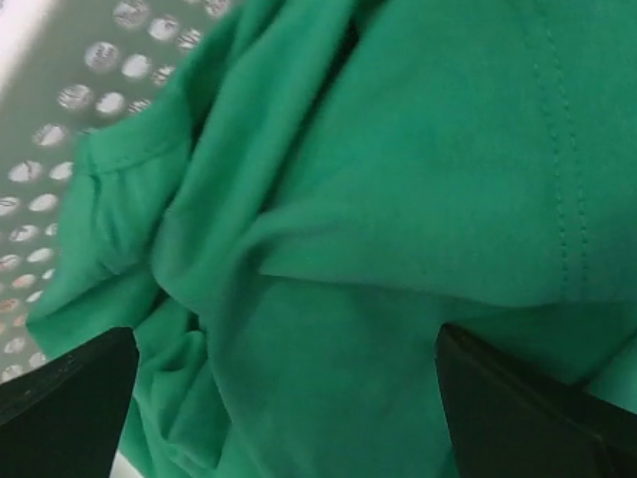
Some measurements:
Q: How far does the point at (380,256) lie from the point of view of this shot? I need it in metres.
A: 0.118 m
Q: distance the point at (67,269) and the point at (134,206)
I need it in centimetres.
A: 3.7 cm
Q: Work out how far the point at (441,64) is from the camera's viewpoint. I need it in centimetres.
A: 11.3 cm
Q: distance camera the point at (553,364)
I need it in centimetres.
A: 12.3 cm
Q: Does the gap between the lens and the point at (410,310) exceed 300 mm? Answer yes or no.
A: no
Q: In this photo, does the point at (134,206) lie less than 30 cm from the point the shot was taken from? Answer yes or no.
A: yes
